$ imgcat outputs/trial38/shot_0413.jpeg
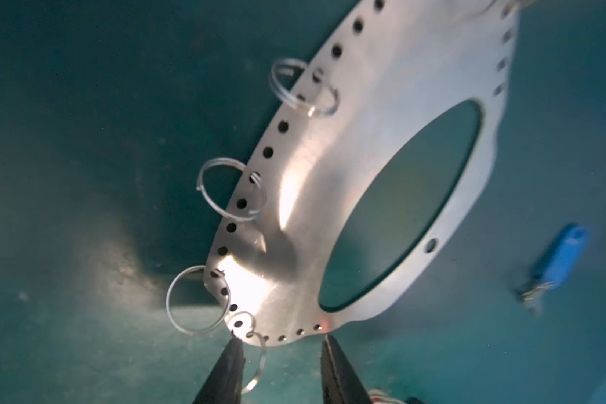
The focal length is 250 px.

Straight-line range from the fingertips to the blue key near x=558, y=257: 0.231 meters.
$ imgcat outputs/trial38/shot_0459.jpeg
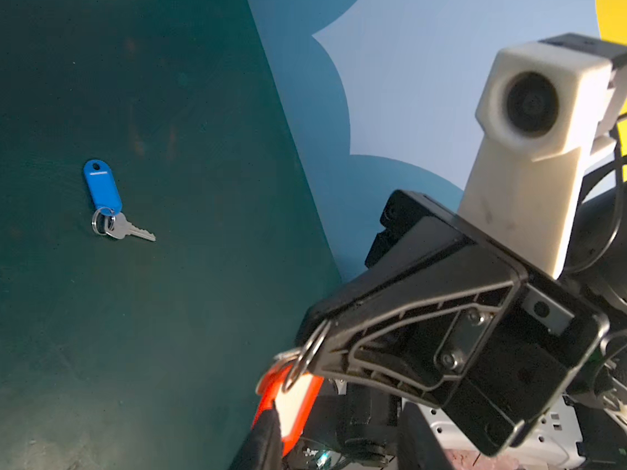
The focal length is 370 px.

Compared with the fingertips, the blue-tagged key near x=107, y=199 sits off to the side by 0.196 meters left.
